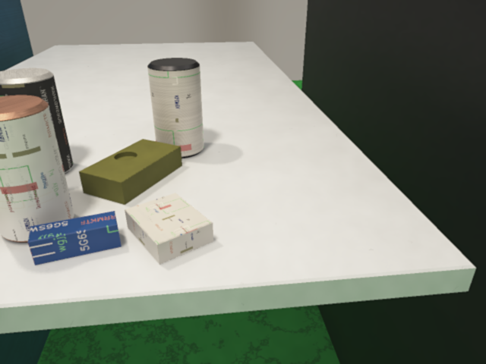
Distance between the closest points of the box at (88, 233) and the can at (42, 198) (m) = 0.01
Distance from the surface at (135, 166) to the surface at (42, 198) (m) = 0.12
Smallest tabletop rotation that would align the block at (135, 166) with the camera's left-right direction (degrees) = 64
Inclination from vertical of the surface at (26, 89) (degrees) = 0
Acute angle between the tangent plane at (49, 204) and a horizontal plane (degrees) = 90
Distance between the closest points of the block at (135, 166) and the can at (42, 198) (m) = 0.03
